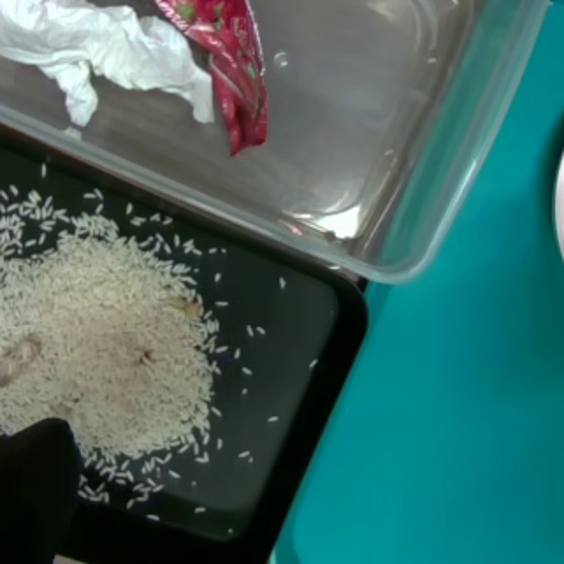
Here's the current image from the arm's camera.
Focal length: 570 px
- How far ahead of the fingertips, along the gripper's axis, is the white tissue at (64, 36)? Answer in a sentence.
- Ignoring sideways offset, the white tissue at (64, 36) is ahead of the fingertips along the approach axis by 217 millimetres.
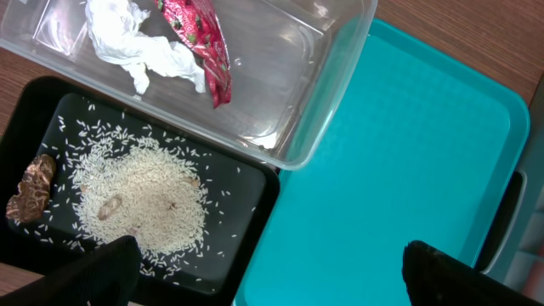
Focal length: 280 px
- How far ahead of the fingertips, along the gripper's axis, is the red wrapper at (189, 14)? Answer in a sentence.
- Ignoring sideways offset, the red wrapper at (189, 14) is ahead of the fingertips along the approach axis by 245 millimetres.
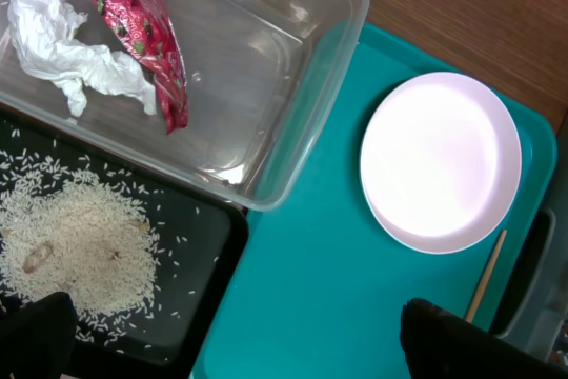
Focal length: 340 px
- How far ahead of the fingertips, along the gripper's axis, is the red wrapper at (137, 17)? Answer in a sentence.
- Ignoring sideways offset, the red wrapper at (137, 17) is ahead of the fingertips along the approach axis by 245 millimetres.
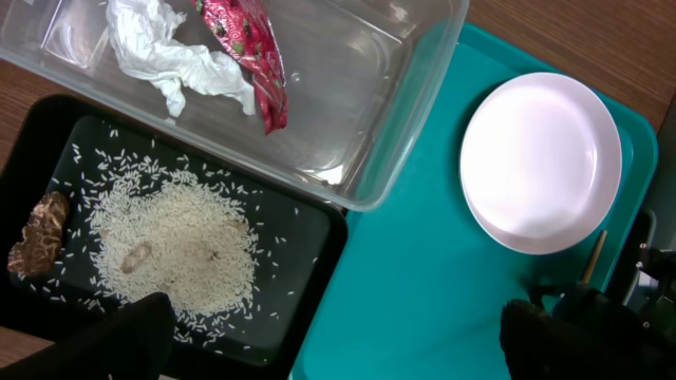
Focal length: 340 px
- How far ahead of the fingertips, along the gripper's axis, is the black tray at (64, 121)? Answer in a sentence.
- Ignoring sideways offset, the black tray at (64, 121) is ahead of the fingertips along the approach axis by 216 millimetres.
